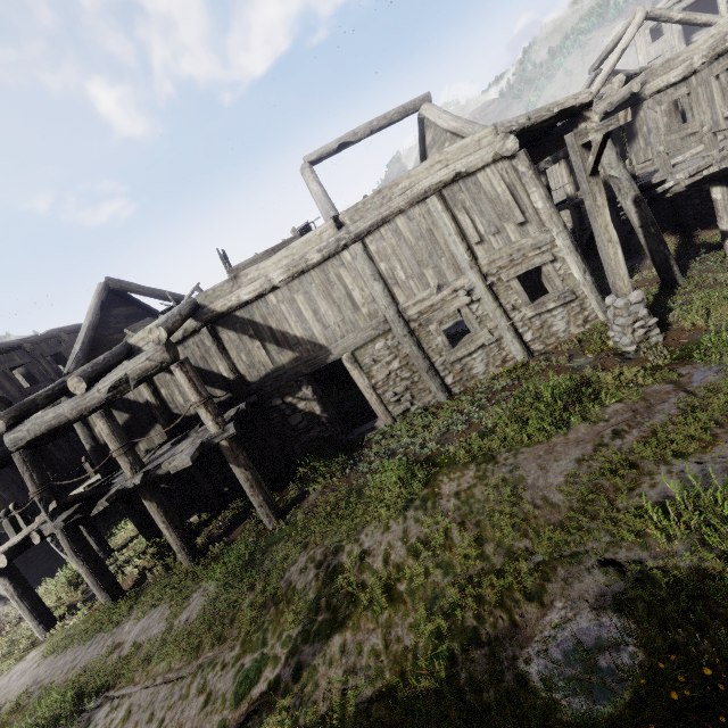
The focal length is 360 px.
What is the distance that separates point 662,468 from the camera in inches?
201

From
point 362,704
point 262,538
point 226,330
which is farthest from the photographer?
point 226,330

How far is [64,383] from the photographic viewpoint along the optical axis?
33.8ft

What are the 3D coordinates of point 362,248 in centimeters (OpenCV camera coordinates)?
(-5, -308, 970)

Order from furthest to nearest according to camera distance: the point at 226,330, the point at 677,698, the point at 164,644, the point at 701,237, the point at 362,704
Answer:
1. the point at 701,237
2. the point at 226,330
3. the point at 164,644
4. the point at 362,704
5. the point at 677,698

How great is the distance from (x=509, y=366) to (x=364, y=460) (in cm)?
482

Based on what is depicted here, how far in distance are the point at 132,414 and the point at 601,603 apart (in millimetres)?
11527

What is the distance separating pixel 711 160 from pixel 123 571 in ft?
64.3

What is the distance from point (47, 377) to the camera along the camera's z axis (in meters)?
15.7

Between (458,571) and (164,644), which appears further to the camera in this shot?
(164,644)

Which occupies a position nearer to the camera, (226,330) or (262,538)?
(262,538)

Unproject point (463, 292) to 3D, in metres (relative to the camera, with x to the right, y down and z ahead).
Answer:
(2.70, -1.93, 9.88)

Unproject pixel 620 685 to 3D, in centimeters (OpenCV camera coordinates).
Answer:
(239, 300, 340)

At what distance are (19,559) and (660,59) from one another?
47.1 metres

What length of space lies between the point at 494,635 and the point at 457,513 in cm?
204

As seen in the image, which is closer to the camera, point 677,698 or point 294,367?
point 677,698

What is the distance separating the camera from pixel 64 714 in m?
6.11

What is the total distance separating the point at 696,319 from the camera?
25.6 ft

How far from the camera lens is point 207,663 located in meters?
5.87

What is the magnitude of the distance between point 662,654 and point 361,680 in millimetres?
3230

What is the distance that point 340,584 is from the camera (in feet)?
19.7

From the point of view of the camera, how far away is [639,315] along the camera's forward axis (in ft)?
26.1

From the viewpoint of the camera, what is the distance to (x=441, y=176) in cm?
938
